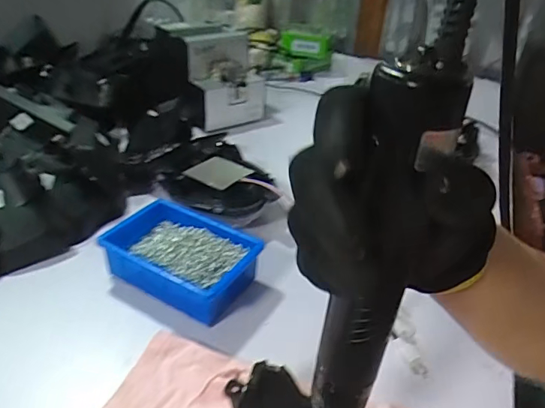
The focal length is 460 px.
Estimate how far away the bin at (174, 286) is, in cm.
47.7
